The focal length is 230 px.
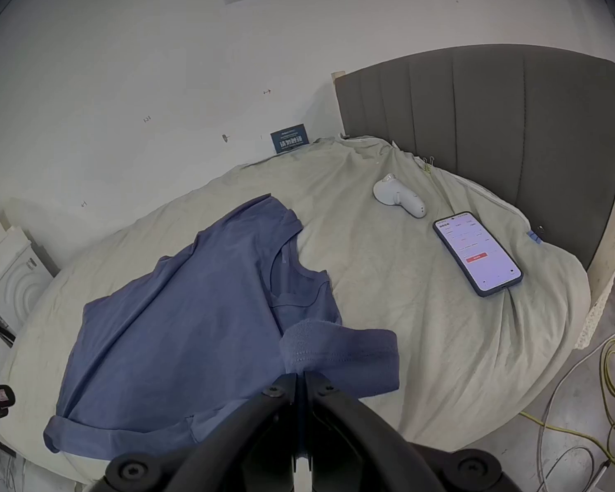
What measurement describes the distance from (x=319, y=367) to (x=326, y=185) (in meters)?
0.500

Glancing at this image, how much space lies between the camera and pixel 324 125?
44.96 inches

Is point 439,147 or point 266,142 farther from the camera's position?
point 266,142

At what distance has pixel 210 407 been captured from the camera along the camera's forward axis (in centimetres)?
21.2

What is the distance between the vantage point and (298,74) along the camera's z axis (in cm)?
98.1

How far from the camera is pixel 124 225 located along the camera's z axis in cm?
113.8

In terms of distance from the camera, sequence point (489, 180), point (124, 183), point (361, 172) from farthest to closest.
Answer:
point (124, 183)
point (361, 172)
point (489, 180)

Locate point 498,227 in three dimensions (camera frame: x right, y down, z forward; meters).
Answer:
(0.298, -0.038, 0.290)

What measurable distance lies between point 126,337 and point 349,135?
3.416 ft

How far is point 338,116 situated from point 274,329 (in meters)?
1.175

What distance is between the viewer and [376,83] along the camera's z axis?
0.601 metres

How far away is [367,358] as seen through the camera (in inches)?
5.05

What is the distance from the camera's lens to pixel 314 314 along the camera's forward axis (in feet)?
0.923

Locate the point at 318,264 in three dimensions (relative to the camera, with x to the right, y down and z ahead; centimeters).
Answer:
(1.7, 2.9, 36.3)

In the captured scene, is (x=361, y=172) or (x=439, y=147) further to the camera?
(x=361, y=172)

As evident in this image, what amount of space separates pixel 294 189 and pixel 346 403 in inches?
22.98

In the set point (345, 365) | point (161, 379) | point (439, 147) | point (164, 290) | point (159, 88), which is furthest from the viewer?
point (159, 88)

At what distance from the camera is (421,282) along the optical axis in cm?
28.4

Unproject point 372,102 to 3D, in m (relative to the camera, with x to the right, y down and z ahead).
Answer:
(0.213, -0.484, 0.679)

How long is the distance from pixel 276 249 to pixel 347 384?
0.303 meters

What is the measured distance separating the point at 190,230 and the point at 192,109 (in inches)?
29.96

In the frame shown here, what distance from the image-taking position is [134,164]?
999 millimetres

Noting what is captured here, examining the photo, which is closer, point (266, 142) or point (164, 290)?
point (164, 290)
